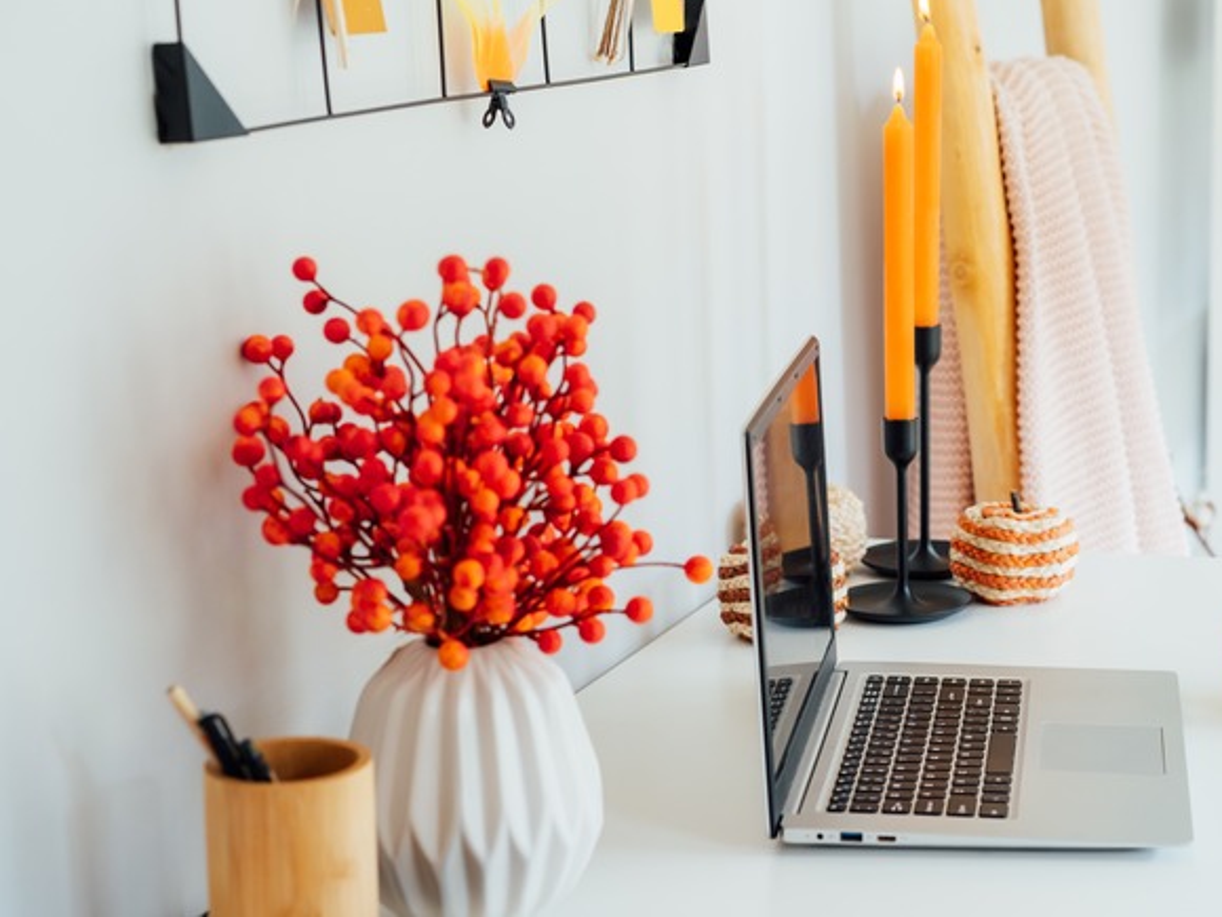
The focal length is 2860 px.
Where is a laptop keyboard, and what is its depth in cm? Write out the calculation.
Location: (932, 747)
Opposite edges: (839, 772), (1018, 726)
Size in the image = √((1018 - 839)² + (772 - 726)²) = 185 px
Actual size ≈ 11.4 cm
Depth = focal length · actual size / size in the image = 2860 · 11.4 / 185 = 176.2 cm
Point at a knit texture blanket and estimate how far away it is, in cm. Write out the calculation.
Location: (1069, 327)
Opposite edges: (1048, 57), (1086, 547)
Size in the image = √((1086 - 1048)² + (547 - 57)²) = 491 px
Actual size ≈ 42.2 cm
Depth = focal length · actual size / size in the image = 2860 · 42.2 / 491 = 245.8 cm
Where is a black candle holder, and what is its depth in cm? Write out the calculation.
Location: (925, 547)
Opposite edges: (913, 578), (930, 327)
Size in the image = √((930 - 913)² + (578 - 327)²) = 252 px
Actual size ≈ 19.1 cm
Depth = focal length · actual size / size in the image = 2860 · 19.1 / 252 = 216.8 cm
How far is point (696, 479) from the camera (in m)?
2.118
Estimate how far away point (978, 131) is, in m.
2.316
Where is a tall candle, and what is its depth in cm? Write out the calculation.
Location: (898, 262)
Opposite edges: (898, 68), (898, 418)
Size in the image = 418 - 68 = 350 px
Actual size ≈ 24.8 cm
Depth = focal length · actual size / size in the image = 2860 · 24.8 / 350 = 202.7 cm
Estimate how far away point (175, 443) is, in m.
1.525
